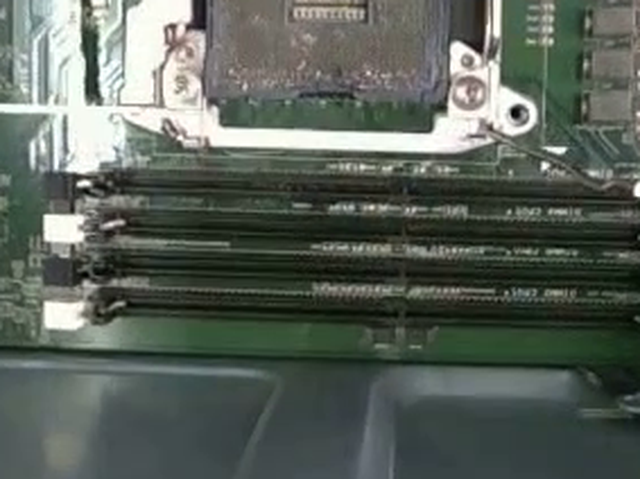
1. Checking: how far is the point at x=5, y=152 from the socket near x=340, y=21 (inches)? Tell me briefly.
Approximately 3.6 inches.
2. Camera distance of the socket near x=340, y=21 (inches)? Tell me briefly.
Close to 8.5 inches.
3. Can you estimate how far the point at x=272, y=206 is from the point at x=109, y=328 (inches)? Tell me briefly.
Straight line: 2.0 inches.
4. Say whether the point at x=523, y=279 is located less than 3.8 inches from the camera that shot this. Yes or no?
No.
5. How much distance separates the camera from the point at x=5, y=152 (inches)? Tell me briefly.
Approximately 9.1 inches.
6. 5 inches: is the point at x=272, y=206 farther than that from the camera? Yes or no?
Yes.
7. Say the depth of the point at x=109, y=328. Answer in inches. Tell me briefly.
I'd estimate 9.2 inches.
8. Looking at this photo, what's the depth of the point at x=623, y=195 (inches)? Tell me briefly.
I'd say 8.5 inches.
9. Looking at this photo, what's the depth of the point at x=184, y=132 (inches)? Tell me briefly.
Depth: 8.8 inches.
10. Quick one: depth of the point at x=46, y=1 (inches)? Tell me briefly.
That's 8.8 inches.
